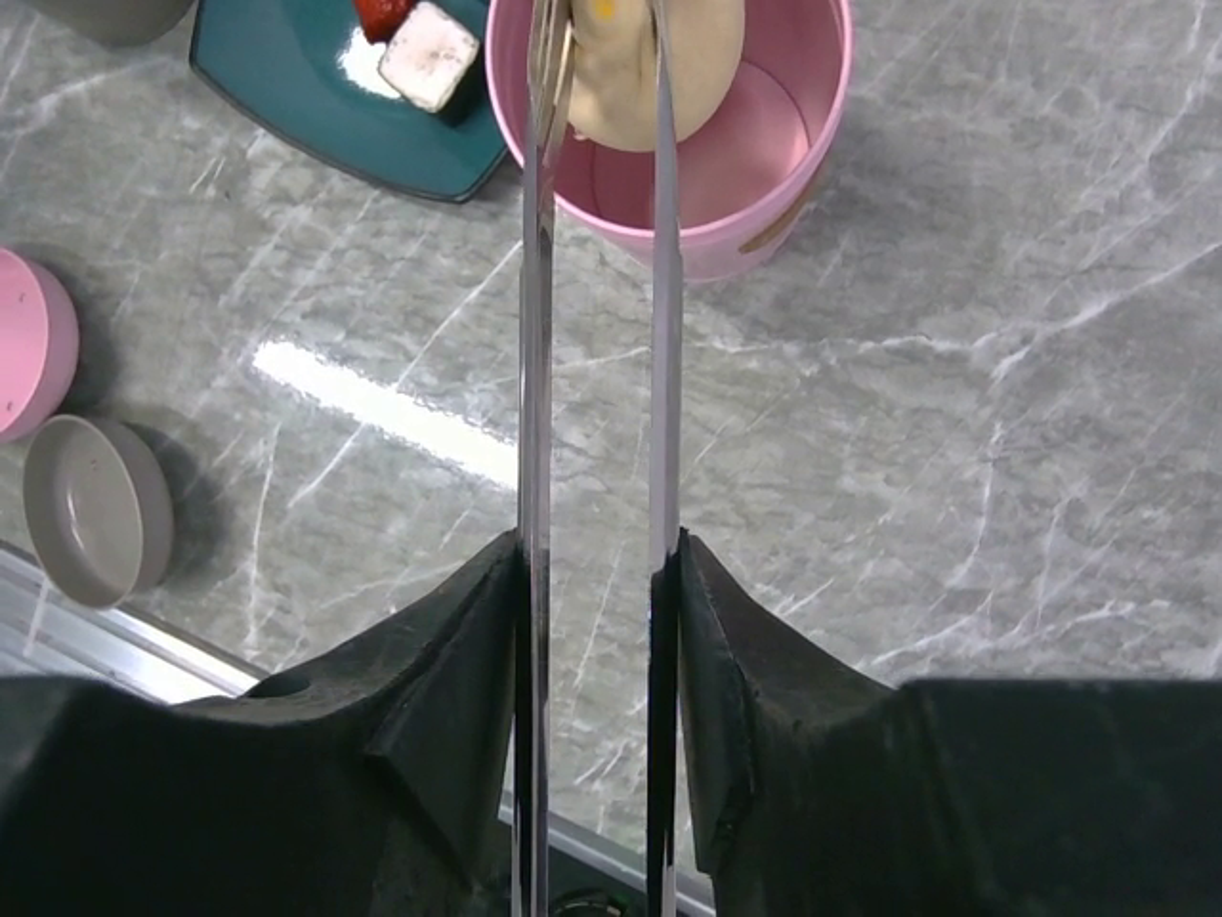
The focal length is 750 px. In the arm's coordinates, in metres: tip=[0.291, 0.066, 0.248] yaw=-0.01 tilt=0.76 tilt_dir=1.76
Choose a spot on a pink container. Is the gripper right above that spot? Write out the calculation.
Pink container: at (41, 335)
Spot straight below the gripper: (705, 427)
Error right in the image ≈ -0.382 m
Error up in the image ≈ 0.047 m
Image right, in the arm's axes = (cos(yaw), sin(yaw)) = (cos(-0.01), sin(-0.01)) = (1.000, -0.010)
Image up, in the arm's axes = (-sin(yaw), cos(yaw)) = (0.010, 1.000)
Move = error right × image right + error up × image up = -0.382 × (1.000, -0.010) + 0.047 × (0.010, 1.000) = (-0.382, 0.051) m
Target = tip + move = (0.291, 0.066) + (-0.382, 0.051) = (-0.091, 0.117) m
Distance to move = √((-0.382)² + 0.051²) = 0.385 m
Lined up (within 0.02 m)? 0.385 ≥ 0.02, so no
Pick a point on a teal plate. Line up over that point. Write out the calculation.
Teal plate: at (294, 65)
Spot straight below the gripper: (705, 427)
Error right in the image ≈ -0.206 m
Error up in the image ≈ 0.180 m
Image right, in the arm's axes = (cos(yaw), sin(yaw)) = (cos(-0.01), sin(-0.01)) = (1.000, -0.010)
Image up, in the arm's axes = (-sin(yaw), cos(yaw)) = (0.010, 1.000)
Move = error right × image right + error up × image up = -0.206 × (1.000, -0.010) + 0.180 × (0.010, 1.000) = (-0.204, 0.182) m
Target = tip + move = (0.291, 0.066) + (-0.204, 0.182) = (0.087, 0.248) m
Distance to move = √((-0.204)² + 0.182²) = 0.273 m
Already lined up (within 0.02 m)? 0.273 ≥ 0.02, so no
